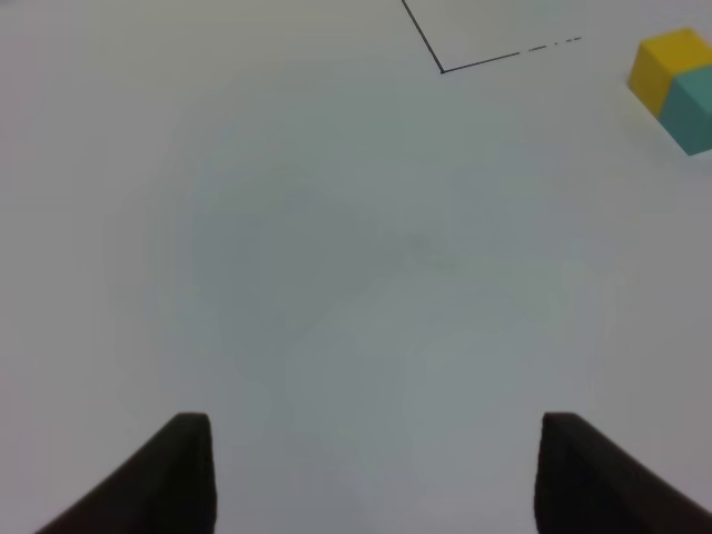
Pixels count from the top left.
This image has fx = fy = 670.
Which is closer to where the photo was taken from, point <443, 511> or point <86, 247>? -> Point <443, 511>
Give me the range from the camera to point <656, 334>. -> Roughly 0.394 meters
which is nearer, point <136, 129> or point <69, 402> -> Point <69, 402>
